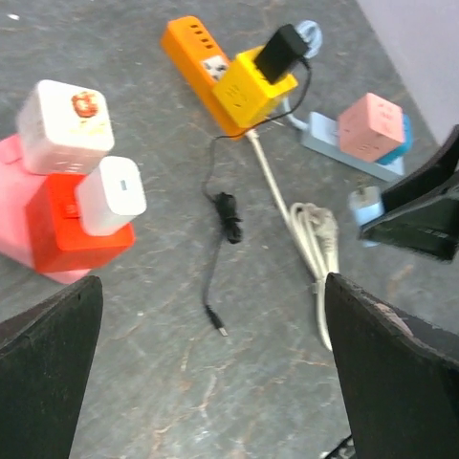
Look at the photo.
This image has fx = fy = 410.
### To centre the white charger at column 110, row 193 in a zoomed-in view, which direction should the view window pan, left or right?
left

### To stop the pink cube at column 369, row 123 from being pushed sideways into the white cube at column 62, row 120, which side of the pink cube at column 369, row 123 should a stopper go on, right or left, as the camera sees it?
left

### When passing the white charger over to the pink cube at column 369, row 123, does the object travel rightward in the photo?
yes

### If a person looks straight into the lens, is the yellow cube at column 248, row 96 on their left side relative to the white cube at column 62, row 120?
yes

